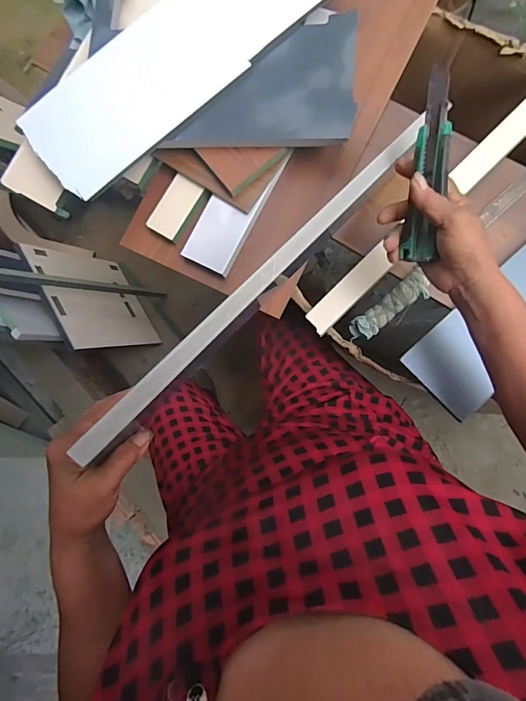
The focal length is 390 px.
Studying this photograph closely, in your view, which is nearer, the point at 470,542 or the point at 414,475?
the point at 470,542

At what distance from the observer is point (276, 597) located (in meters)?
0.217

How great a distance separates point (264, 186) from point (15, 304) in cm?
66.9

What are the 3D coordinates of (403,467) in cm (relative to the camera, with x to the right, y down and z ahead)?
(9.6, 8.0, 26.5)

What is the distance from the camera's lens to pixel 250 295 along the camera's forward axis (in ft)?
1.082

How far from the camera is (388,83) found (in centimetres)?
54.3

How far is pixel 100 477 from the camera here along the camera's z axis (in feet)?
1.012

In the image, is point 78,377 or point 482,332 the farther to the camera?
point 78,377

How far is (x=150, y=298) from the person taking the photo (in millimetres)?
1161

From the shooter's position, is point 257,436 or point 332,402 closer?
point 257,436

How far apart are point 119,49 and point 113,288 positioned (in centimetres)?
58.1

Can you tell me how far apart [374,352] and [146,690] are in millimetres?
799

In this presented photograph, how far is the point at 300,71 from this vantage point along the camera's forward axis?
49.5cm

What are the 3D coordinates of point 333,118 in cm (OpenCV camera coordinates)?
(9.0, -29.5, 49.2)

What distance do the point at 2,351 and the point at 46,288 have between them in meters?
0.672

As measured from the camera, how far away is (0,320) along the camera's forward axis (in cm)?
80.8

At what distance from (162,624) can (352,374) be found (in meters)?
0.403

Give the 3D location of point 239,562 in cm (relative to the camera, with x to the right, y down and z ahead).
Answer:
(-1.5, 13.6, 24.7)

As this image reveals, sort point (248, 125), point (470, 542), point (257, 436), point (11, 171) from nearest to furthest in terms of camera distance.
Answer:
point (470, 542) < point (257, 436) < point (248, 125) < point (11, 171)

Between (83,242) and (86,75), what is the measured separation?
2.289ft

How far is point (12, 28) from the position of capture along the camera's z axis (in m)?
1.333

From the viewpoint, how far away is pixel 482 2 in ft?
4.114

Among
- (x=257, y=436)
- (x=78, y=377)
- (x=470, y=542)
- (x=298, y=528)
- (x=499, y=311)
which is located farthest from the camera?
(x=78, y=377)
